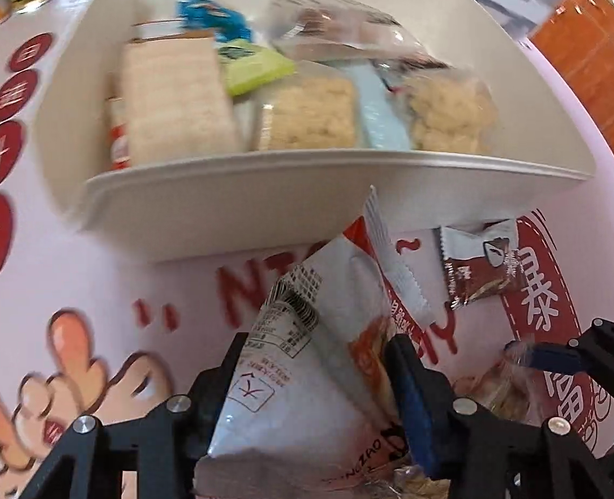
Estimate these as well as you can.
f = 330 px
Q1. Find the white-and-red snack bag and give the pixel.
A1. (x=320, y=356)

Q2. Where in the image can you see a white bin?
A2. (x=264, y=213)

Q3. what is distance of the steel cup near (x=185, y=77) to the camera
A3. No steel cup in this image.

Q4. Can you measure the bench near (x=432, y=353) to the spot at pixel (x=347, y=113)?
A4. Bench not found.

